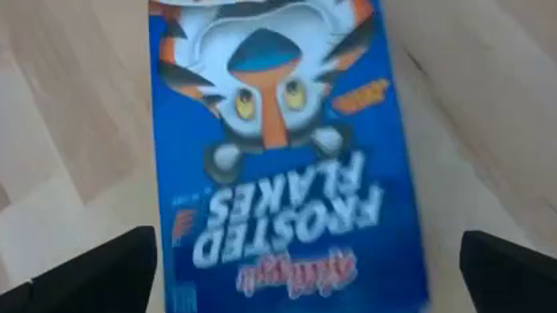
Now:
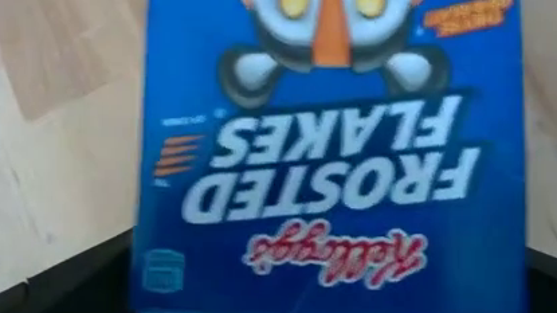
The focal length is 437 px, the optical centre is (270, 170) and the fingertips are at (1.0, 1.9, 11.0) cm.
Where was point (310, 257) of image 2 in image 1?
[280, 280]
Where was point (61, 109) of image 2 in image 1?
[107, 192]
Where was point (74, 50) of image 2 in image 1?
[112, 148]
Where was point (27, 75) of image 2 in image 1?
[82, 171]
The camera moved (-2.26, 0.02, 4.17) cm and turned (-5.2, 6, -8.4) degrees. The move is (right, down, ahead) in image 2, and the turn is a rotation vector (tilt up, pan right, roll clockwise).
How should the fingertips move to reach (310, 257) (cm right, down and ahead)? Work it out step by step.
Match in image 1: (280, 280)
Lens distortion: small
Corrected for the turn = (280, 280) rotated by (5.2, -6, 8.4) degrees = (221, 236)
Disparity in x = 221 - 310 = -89 px
Pixels from centre = 221 - 270 = -49 px
Depth = (focal length * move right - pixels from centre * move ahead) / disparity = (437 * (-2.26) - (-49) * 4.17) / (-89) = (-987.62 - (-204.33)) / (-89) = -783.29 / (-89) = 8.8 cm
Right of the camera = (x - centre x) * depth / focal length = (310 - 270) * 8.8 / 437 = 0.8 cm
Down from the camera = (y - centre y) * depth / focal length = (257 - 170) * 8.8 / 437 = 1.8 cm
Offset = (right, down, depth) - fingertips = (0.8, 1.8, 8.8) - (1.0, 1.9, 11.0) = (-0.2, -0.1, -2.2) cm
Between the fingers? yes
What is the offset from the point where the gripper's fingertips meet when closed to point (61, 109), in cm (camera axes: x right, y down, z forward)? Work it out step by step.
Match in image 1: (107, 192)
Lens distortion: small
Corrected for the turn = (107, 192) rotated by (5.2, -6, 8.4) degrees = (54, 124)
Disparity in y = 124 - 109 = 15 px
Pixels from centre = 124 - 170 = -46 px
Depth = (focal length * move down - pixels from centre * move ahead) / disparity = (437 * 0.02 - (-46) * 4.17) / 15 = (8.74 - (-191.82)) / 15 = 200.56 / 15 = 13.4 cm
Right of the camera = (x - centre x) * depth / focal length = (61 - 270) * 13.4 / 437 = -6.4 cm
Down from the camera = (y - centre y) * depth / focal length = (109 - 170) * 13.4 / 437 = -1.9 cm
Offset = (right, down, depth) - fingertips = (-6.4, -1.9, 13.4) - (1.0, 1.9, 11.0) = (-7.4, -3.8, 2.4) cm
Between the fingers? no
